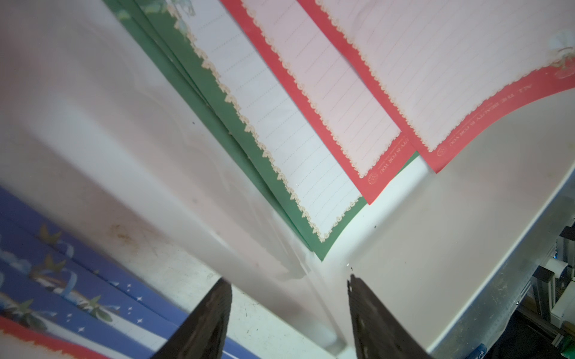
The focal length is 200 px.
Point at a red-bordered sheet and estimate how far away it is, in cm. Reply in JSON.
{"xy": [368, 145], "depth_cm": 15.2}
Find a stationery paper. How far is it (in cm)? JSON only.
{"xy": [452, 62], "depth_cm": 15.4}
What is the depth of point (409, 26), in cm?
13.6
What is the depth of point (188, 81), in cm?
9.6
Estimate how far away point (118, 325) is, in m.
0.11
